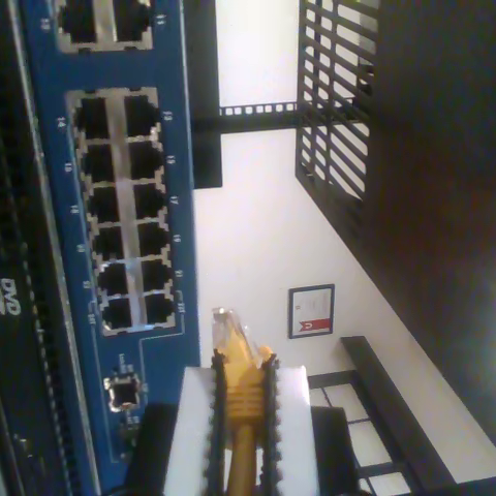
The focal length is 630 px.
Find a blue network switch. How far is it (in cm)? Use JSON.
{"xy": [106, 66], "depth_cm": 18.3}
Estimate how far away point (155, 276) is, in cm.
21.9
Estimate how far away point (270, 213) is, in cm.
275.0
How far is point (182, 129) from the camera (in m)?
0.197
